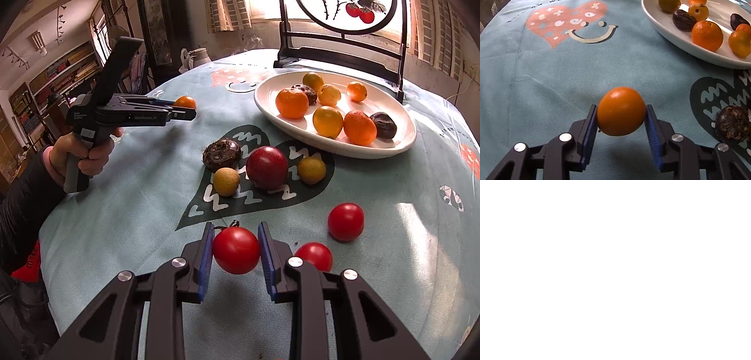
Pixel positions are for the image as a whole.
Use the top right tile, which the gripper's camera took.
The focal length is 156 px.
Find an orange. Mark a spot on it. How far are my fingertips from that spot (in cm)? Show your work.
Where the fingertips would meet: at (620, 109), depth: about 13.1 cm
Orange: at (621, 111), depth: about 10.3 cm
Forward = object depth - fingertip depth = 10.3 - 13.1 = -2.8 cm
Right of the fingertips: about 0.1 cm
Down from the fingertips: about -0.6 cm
Straight-line distance = sqrt(forward^2 + right^2 + down^2) = sqrt((-2.8)^2 + 0.1^2 + (-0.6)^2) = 2.9 cm
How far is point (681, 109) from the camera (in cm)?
14.7
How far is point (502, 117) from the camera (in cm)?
13.0
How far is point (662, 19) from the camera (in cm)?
24.8
